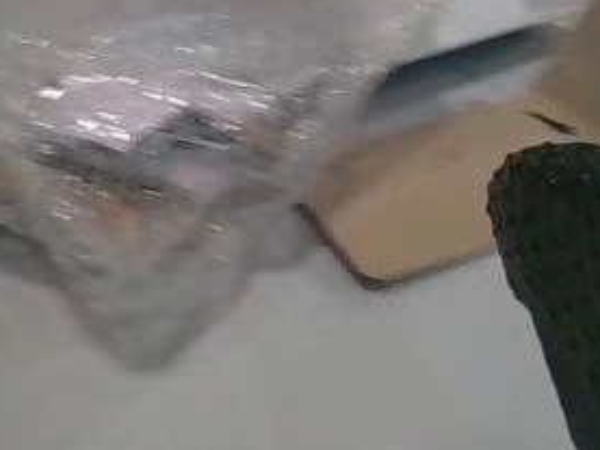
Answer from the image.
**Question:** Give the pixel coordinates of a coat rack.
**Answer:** not in the image

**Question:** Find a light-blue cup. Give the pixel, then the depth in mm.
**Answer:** not in view

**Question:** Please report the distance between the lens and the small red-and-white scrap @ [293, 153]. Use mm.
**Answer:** not in view

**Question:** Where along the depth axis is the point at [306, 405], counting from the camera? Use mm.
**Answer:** 217 mm

